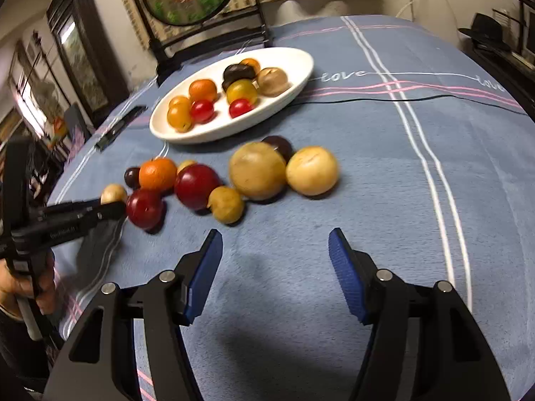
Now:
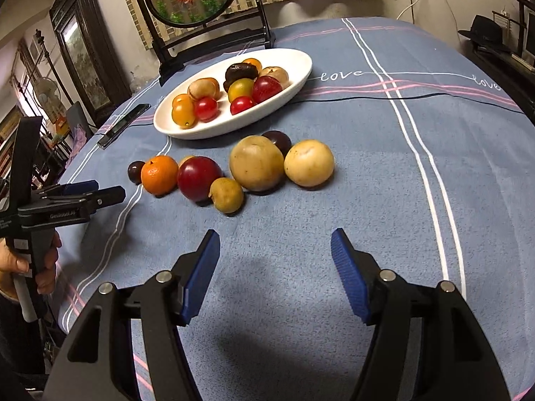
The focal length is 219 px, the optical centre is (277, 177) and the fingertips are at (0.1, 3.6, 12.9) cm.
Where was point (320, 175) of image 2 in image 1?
[324, 184]
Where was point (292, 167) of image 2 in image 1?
[295, 176]
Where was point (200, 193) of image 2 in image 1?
[199, 202]
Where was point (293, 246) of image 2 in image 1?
[297, 259]
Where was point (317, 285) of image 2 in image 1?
[319, 295]
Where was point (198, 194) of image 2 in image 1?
[197, 203]
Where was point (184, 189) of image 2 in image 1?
[182, 198]
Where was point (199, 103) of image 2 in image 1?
[196, 104]
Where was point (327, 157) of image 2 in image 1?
[331, 165]
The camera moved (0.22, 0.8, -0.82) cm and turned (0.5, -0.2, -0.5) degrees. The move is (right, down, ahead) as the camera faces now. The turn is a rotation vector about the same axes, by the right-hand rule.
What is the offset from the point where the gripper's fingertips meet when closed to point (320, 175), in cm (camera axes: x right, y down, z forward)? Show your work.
Same point in image 1: (324, 184)
Lens distortion: small
Corrected for the turn = (324, 184) rotated by (-0.5, 0.2, 0.5) degrees = (325, 186)
Shift in y = 186 - 175 = 11 px
Pixels from centre = 186 - 177 = 9 px
Depth = (focal length × move down - pixels from centre × move ahead) / shift = (219 × 0.8 - 9 × (-0.82)) / 11 = (175.2 - (-7.38)) / 11 = 182.58 / 11 = 16.6 cm
Right of the camera = (x - centre x) × depth / focal length = (320 - 277) × 16.6 / 219 = 3.3 cm
Down from the camera = (y - centre y) × depth / focal length = (175 - 177) × 16.6 / 219 = -0.2 cm
From the fingertips = (right, down, depth) - fingertips = (3.3, -0.2, 16.6) - (0.1, 3.6, 12.9) = (3.2, -3.8, 3.7) cm
Would closing now pinch that exact spot? no
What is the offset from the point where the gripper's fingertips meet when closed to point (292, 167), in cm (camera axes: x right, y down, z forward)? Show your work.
Same point in image 1: (295, 176)
Lens distortion: small
Corrected for the turn = (295, 176) rotated by (-0.5, 0.2, 0.5) degrees = (296, 178)
Shift in y = 178 - 167 = 11 px
Pixels from centre = 178 - 177 = 1 px
Depth = (focal length × move down - pixels from centre × move ahead) / shift = (219 × 0.8 - 1 × (-0.82)) / 11 = (175.2 - (-0.82)) / 11 = 176.02 / 11 = 16.0 cm
Right of the camera = (x - centre x) × depth / focal length = (292 - 277) × 16.0 / 219 = 1.1 cm
Down from the camera = (y - centre y) × depth / focal length = (167 - 177) × 16.0 / 219 = -0.7 cm
From the fingertips = (right, down, depth) - fingertips = (1.1, -0.7, 16.0) - (0.1, 3.6, 12.9) = (1.0, -4.3, 3.1) cm
Would closing now pinch that exact spot? no
